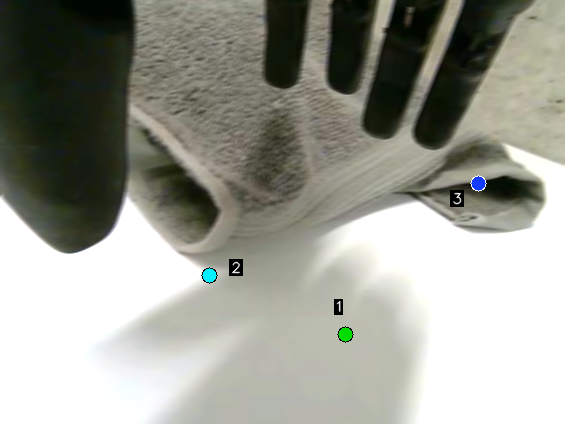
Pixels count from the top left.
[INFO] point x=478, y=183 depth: 32.5 cm
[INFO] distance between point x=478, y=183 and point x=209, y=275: 23.4 cm
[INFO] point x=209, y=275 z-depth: 18.3 cm
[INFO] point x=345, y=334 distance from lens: 17.1 cm
